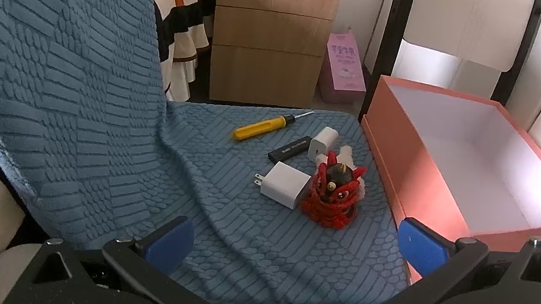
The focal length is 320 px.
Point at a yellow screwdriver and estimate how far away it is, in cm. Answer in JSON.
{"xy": [249, 131], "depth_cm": 50.6}
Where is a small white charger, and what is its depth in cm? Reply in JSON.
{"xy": [286, 185], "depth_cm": 41.6}
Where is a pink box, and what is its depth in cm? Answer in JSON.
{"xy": [340, 82], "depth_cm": 133.1}
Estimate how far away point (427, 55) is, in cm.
103.7
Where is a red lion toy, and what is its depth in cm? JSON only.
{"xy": [329, 204], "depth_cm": 37.7}
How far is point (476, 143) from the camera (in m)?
0.64
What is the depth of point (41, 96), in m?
0.20
